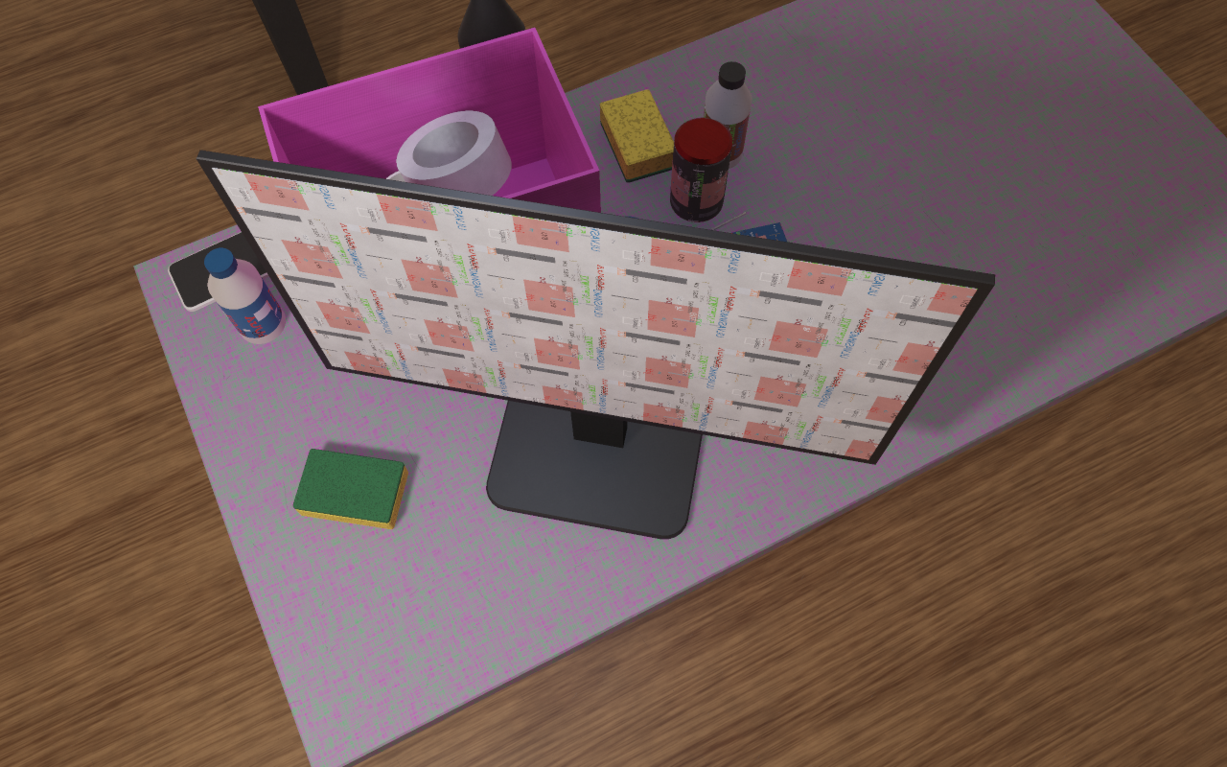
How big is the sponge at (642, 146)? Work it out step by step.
Actual size: about 11.0 cm
Edges: (621, 96), (655, 175)
Apparent size = sqrt((655 - 621)^2 + (175 - 96)^2) = 86 px
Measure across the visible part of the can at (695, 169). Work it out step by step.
Actual size: about 6.4 cm
Edges: (672, 167), (728, 172)
Apparent size = sqrt((728 - 672)^2 + (172 - 167)^2) = 56 px
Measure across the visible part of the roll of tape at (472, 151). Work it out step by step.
Actual size: about 11.9 cm
Edges: (406, 141), (509, 157)
Apparent size = sqrt((509 - 406)^2 + (157 - 141)^2) = 104 px
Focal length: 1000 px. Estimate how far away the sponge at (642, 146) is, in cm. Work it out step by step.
Depth = focal length * actual size / apparent size = 1000 * 11.0 / 86 = 127.9 cm
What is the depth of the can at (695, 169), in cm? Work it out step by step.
Depth = focal length * actual size / apparent size = 1000 * 6.4 / 56 = 114.3 cm
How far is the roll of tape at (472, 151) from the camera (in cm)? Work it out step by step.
Depth = focal length * actual size / apparent size = 1000 * 11.9 / 104 = 114.4 cm
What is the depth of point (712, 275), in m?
0.72
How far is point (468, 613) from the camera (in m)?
1.03
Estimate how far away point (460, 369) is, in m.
0.96
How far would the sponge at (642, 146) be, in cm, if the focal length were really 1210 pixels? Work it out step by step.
Depth = focal length * actual size / apparent size = 1210 * 11.0 / 86 = 154.8 cm
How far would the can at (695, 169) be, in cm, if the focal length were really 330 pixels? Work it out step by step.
Depth = focal length * actual size / apparent size = 330 * 6.4 / 56 = 37.7 cm
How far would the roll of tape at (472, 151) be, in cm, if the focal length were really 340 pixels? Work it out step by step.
Depth = focal length * actual size / apparent size = 340 * 11.9 / 104 = 38.9 cm
